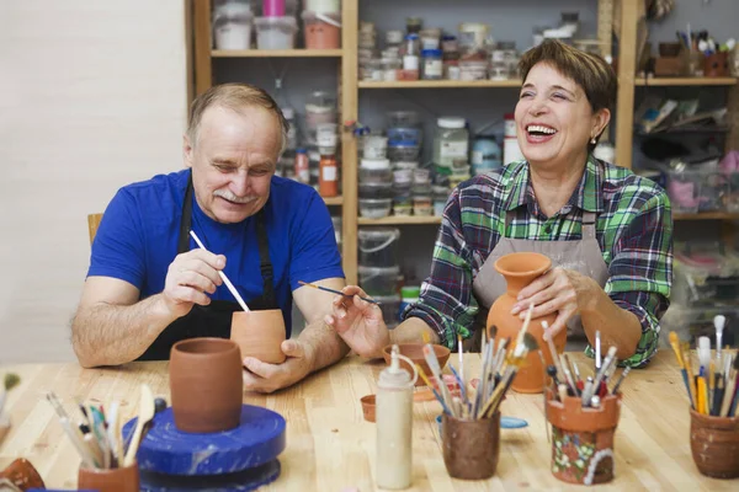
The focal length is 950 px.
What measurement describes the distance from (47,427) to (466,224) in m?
1.10

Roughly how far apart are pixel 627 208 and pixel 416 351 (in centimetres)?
67

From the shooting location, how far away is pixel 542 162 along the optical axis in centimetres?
224

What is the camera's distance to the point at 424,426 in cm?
157

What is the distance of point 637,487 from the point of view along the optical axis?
134 centimetres

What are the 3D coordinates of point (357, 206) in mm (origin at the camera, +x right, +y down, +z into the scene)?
(-47, -160, 3820)

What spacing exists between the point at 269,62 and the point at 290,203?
1.89 m

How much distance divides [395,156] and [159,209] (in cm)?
184

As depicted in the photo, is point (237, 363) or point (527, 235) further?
point (527, 235)

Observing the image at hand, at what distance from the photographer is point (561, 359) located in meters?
1.43

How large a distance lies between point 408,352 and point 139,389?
1.66ft

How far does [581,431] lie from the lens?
132 centimetres

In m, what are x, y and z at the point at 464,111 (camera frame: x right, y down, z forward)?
(0.41, -0.58, 4.09)

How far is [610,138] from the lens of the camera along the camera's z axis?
3980 mm

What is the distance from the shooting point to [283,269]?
87.9 inches

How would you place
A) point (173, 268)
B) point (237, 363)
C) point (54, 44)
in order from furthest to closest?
point (54, 44)
point (173, 268)
point (237, 363)

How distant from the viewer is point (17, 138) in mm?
3258

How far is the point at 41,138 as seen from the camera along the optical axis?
3.26 m

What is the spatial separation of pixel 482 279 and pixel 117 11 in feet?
5.66

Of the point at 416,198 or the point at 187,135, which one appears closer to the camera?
the point at 187,135

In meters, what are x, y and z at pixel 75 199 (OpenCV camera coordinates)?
(-1.01, -0.16, 3.28)

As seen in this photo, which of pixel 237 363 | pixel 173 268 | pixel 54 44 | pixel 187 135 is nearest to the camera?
pixel 237 363

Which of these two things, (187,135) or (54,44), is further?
(54,44)
